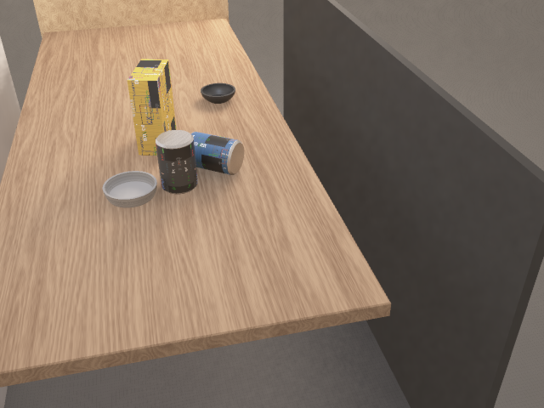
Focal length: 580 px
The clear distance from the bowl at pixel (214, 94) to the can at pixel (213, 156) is 258 millimetres.
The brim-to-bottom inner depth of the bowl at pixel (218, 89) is 24 millimetres.
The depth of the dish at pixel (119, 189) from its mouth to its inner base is 20 millimetres.
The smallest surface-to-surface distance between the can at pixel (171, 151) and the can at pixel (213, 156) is 14 millimetres.
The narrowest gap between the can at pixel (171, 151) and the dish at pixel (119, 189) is 8 millimetres.
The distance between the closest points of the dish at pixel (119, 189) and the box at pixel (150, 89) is 107 millimetres.
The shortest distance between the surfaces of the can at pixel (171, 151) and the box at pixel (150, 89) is 95 millimetres.
